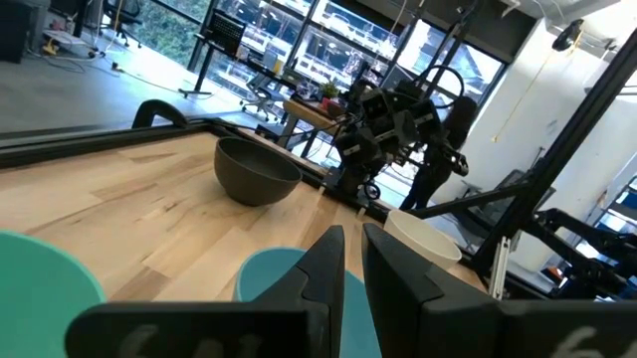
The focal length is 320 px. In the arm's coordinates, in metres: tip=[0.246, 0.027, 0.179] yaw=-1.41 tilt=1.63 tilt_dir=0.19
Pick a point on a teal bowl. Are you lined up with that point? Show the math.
Teal bowl: at (269, 264)
Where the gripper would land if lowered straight down: below the image
Error right in the image ~ -0.003 m
Error up in the image ~ 0.167 m
Image right, in the arm's axes = (cos(yaw), sin(yaw)) = (cos(-1.41), sin(-1.41)) = (0.160, -0.987)
Image up, in the arm's axes = (-sin(yaw), cos(yaw)) = (0.987, 0.160)
Move = error right * image right + error up * image up = -0.003 * (0.160, -0.987) + 0.167 * (0.987, 0.160) = (0.164, 0.030) m
Target = tip + move = (0.246, 0.027) + (0.164, 0.030) = (0.410, 0.057) m
Length of the move = sqrt(0.164**2 + 0.030**2) = 0.167 m
Lined up (within 0.02 m)? 0.167 >= 0.02, so no
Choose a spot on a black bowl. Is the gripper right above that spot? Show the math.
Black bowl: at (257, 174)
Where the gripper would land if lowered straight down: below the image
Error right in the image ~ -0.061 m
Error up in the image ~ 0.360 m
Image right, in the arm's axes = (cos(yaw), sin(yaw)) = (cos(-1.41), sin(-1.41)) = (0.160, -0.987)
Image up, in the arm's axes = (-sin(yaw), cos(yaw)) = (0.987, 0.160)
Move = error right * image right + error up * image up = -0.061 * (0.160, -0.987) + 0.360 * (0.987, 0.160) = (0.346, 0.118) m
Target = tip + move = (0.246, 0.027) + (0.346, 0.118) = (0.592, 0.145) m
Length of the move = sqrt(0.346**2 + 0.118**2) = 0.366 m
Lined up (within 0.02 m)? 0.366 >= 0.02, so no
